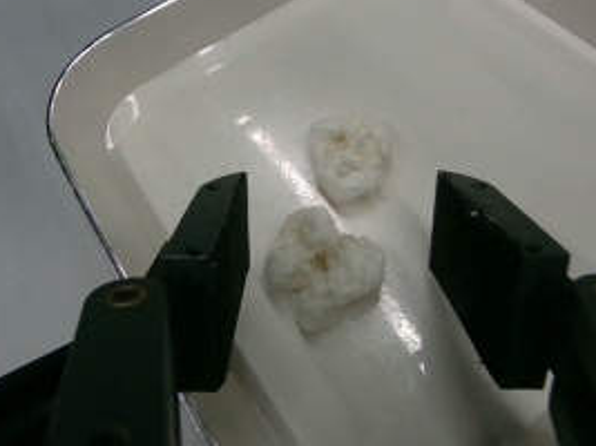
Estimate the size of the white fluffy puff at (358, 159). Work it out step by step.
Physical size ≈ 1.9 cm
Edge pixels: (313, 159), (387, 159)
Apparent size = 387 - 313 = 74 px
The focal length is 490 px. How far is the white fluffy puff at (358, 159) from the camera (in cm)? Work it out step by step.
Depth = focal length × physical size / apparent size = 490 × 1.9 / 74 = 12.6 cm
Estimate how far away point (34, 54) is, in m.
0.167
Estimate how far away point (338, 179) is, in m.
0.120
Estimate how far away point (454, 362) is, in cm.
10.2
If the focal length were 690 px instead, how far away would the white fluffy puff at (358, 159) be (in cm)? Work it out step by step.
Depth = focal length × physical size / apparent size = 690 × 1.9 / 74 = 17.7 cm
